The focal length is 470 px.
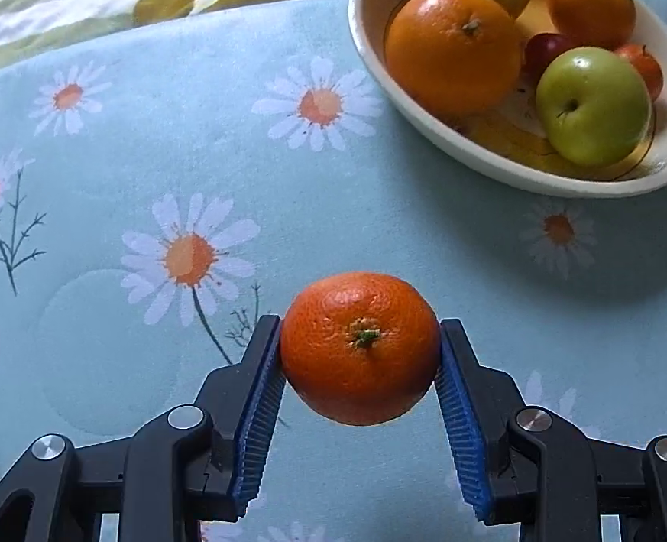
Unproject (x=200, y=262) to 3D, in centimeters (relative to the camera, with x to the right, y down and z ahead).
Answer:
(-5.4, -0.3, 18.8)

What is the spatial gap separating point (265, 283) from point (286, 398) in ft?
0.151

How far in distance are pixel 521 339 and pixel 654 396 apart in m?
0.070

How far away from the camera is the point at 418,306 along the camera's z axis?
0.107m

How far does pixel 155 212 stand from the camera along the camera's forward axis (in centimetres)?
19.6

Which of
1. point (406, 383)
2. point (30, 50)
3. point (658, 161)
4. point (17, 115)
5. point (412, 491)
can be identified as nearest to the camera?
point (406, 383)

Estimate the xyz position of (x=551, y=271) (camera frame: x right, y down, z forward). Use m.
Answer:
(0.092, 0.002, 0.186)

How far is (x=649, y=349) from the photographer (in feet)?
0.564

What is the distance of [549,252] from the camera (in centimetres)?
18.9

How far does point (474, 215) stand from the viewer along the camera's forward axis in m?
0.196

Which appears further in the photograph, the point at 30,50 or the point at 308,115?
the point at 30,50

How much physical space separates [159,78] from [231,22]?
56mm

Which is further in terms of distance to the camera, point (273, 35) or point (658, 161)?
point (273, 35)

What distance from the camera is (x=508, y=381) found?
9.1cm

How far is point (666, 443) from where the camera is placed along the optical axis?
2.54 inches

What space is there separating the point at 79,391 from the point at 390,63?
189 mm

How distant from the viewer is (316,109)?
0.217 m

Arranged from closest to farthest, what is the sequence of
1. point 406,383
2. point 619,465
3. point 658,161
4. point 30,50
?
1. point 619,465
2. point 406,383
3. point 658,161
4. point 30,50

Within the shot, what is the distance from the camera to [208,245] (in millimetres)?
190

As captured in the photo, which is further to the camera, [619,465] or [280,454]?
[280,454]

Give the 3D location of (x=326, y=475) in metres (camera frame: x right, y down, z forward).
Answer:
(-0.003, 0.074, 0.158)

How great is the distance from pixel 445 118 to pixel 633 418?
0.156 meters

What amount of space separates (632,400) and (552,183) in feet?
0.325
